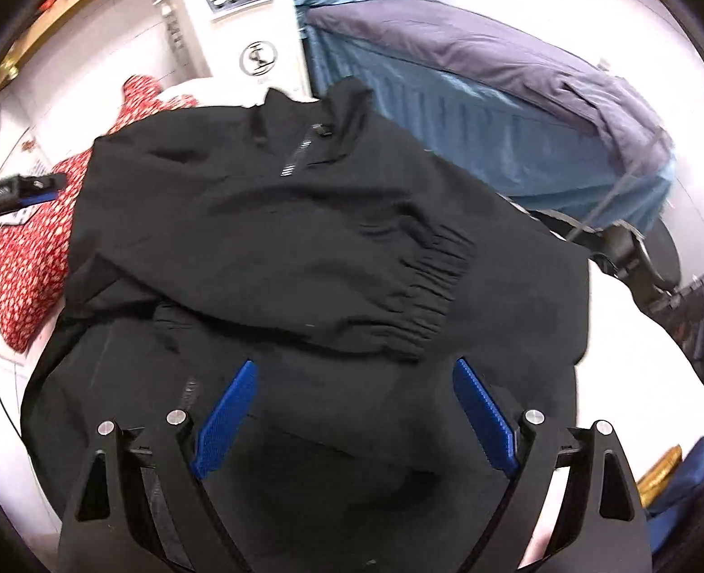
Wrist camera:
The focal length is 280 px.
Q1. If I'm looking through this camera, how far away is the spot at <434, 446> (millimetres)?
A1. The spot at <434, 446> lies at roughly 164 millimeters from the camera.

Q2. What's the z-distance of the spot at <400, 243> from the camera (millimetres)?
A2. The z-distance from the camera to the spot at <400, 243> is 209 millimeters.

Q3. Please compute the straight-line distance between the spot at <408, 128> and the spot at <287, 473>. Answer in millimetres.
A3. The straight-line distance between the spot at <408, 128> and the spot at <287, 473> is 1145 millimeters.

